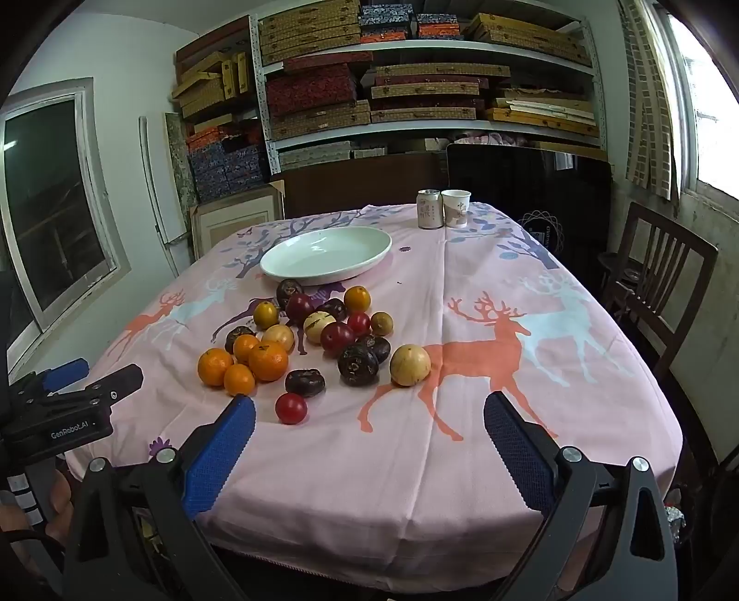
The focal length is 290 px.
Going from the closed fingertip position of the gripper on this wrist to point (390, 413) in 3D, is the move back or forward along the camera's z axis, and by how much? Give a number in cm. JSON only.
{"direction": "forward", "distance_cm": 11.5}

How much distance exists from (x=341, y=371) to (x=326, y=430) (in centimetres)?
6.8

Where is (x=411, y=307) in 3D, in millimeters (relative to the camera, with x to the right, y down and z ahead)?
(55, -11, 395)

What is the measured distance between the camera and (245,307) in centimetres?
45.1

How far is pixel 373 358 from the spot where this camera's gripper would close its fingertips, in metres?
0.151

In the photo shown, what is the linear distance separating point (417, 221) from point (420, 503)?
67.8 centimetres

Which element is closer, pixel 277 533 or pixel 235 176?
pixel 277 533

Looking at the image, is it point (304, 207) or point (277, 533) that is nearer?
point (277, 533)

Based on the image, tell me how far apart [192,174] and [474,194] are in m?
1.721

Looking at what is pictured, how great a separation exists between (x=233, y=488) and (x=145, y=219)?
1645 mm

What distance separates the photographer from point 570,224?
3.920 ft

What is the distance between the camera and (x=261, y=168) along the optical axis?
1416 mm

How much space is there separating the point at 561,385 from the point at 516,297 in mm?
173

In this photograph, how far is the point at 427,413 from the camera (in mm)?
240

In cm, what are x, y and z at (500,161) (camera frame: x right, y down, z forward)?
(62.4, -74.2, 112.7)

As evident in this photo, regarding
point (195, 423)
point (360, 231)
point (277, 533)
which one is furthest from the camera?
point (360, 231)

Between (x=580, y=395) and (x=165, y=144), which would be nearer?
(x=580, y=395)

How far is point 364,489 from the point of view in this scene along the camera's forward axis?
179 mm

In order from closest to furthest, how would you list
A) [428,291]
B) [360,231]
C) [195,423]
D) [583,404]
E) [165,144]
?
[583,404] < [195,423] < [428,291] < [360,231] < [165,144]

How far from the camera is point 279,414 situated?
241 millimetres

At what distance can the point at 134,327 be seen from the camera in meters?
0.432

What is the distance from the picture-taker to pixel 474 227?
24.74 inches

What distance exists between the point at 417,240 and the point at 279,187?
1.085 m

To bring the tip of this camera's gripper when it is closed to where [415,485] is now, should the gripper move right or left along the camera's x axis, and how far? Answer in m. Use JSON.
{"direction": "right", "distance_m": 0.031}

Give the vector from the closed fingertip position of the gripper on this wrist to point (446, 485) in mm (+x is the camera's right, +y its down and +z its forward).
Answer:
(53, 87, 45)

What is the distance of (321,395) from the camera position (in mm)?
279

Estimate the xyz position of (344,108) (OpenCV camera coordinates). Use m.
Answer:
(-0.134, -1.031, 1.146)
